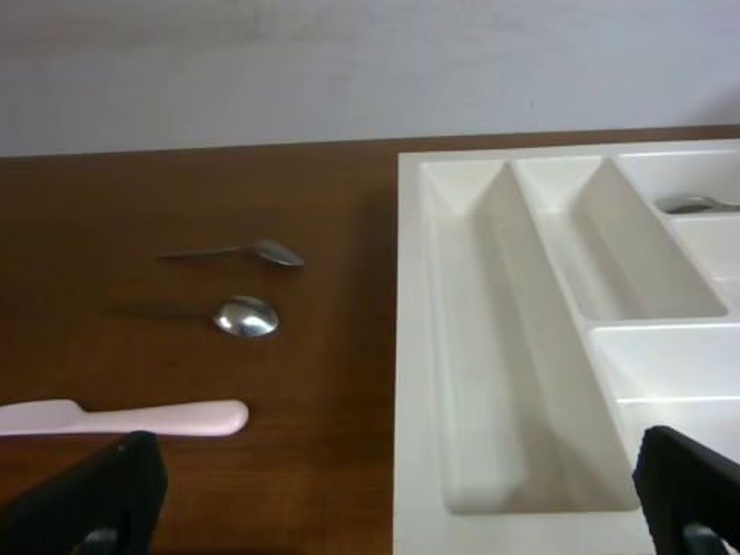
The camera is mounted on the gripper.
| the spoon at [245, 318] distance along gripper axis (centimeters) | 21.1 |
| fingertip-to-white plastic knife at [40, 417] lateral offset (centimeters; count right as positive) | -20.4 |
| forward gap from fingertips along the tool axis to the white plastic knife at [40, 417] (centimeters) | 14.5 |
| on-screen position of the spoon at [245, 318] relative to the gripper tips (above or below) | above |
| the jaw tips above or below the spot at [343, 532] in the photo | above |
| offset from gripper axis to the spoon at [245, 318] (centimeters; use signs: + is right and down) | (-10.3, 9.5) |
